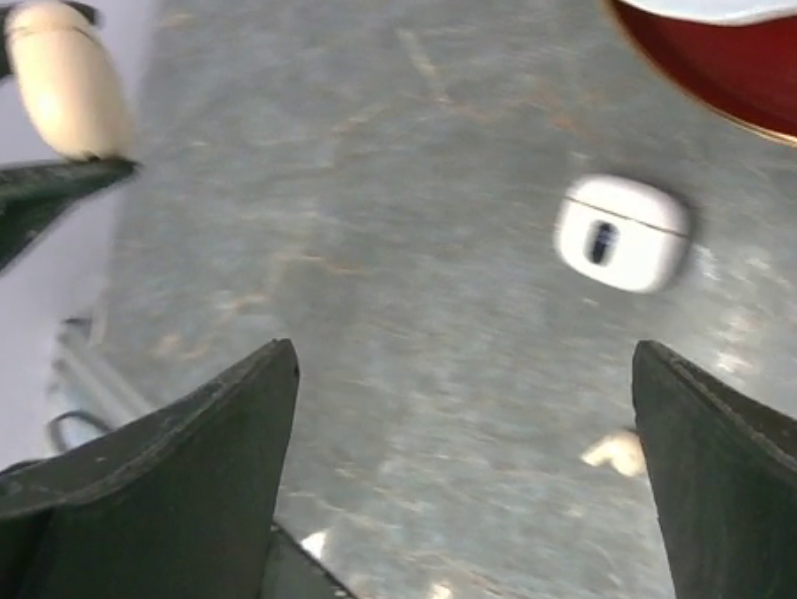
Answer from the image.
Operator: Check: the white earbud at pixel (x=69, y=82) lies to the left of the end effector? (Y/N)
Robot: Y
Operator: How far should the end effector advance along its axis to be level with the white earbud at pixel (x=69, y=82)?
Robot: approximately 84 mm
